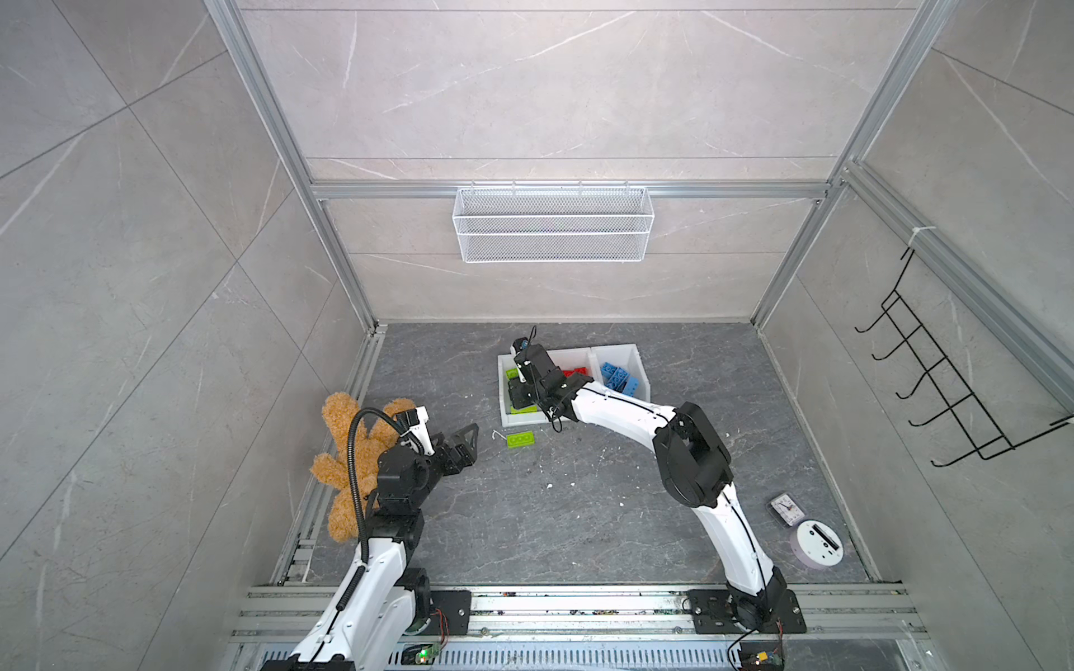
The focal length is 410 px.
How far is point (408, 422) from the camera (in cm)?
72.4
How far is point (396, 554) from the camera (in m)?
0.574
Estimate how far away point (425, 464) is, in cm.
72.2
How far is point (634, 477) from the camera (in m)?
0.924
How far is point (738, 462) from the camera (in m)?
0.948
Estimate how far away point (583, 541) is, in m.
0.838
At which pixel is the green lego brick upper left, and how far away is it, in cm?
(527, 438), 97.8 cm
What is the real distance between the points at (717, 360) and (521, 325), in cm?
57.3
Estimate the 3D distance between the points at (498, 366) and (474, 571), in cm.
45.8
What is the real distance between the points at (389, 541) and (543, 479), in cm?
39.7
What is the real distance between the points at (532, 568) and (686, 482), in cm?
40.8
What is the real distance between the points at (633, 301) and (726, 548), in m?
0.756
